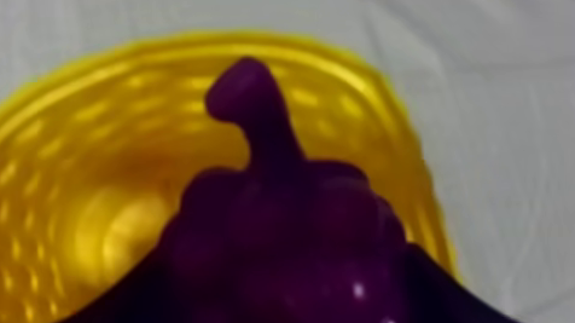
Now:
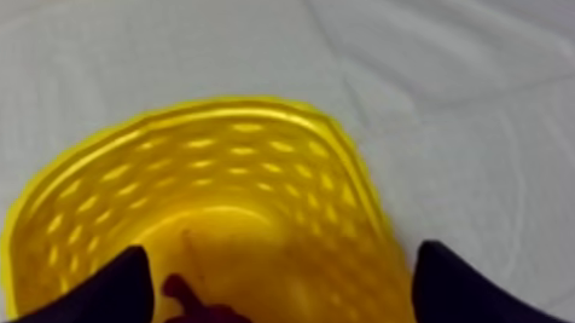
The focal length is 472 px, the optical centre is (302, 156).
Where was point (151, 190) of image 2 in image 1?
[131, 132]
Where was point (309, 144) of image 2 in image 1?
[341, 99]
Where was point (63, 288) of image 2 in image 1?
[14, 251]
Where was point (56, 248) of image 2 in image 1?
[7, 203]
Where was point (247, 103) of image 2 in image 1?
[273, 39]
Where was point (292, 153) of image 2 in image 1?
[316, 105]
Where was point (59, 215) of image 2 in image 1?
[14, 162]
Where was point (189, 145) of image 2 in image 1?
[188, 84]
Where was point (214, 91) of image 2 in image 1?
[215, 16]
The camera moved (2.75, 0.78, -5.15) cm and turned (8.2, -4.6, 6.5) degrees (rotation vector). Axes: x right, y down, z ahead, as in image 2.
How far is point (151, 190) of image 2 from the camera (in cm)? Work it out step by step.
Match in image 1: (131, 132)
Lens distortion: too large to triangulate
Depth ~ 27.5 cm
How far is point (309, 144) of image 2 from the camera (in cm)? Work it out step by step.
Match in image 1: (341, 99)
Lens distortion: small
Corrected for the turn = (341, 99) rotated by (-8.2, 4.6, -6.5) degrees = (376, 160)
Parallax in x = 376 - 309 = 67 px
Pixels from centre = 376 - 302 = 74 px
Depth = (focal length * move right - pixels from centre * move ahead) / parallax = (472 * 2.75 - 74 * (-5.15)) / 67 = (1298 - (-381.1)) / 67 = 1679.1 / 67 = 25.1 cm
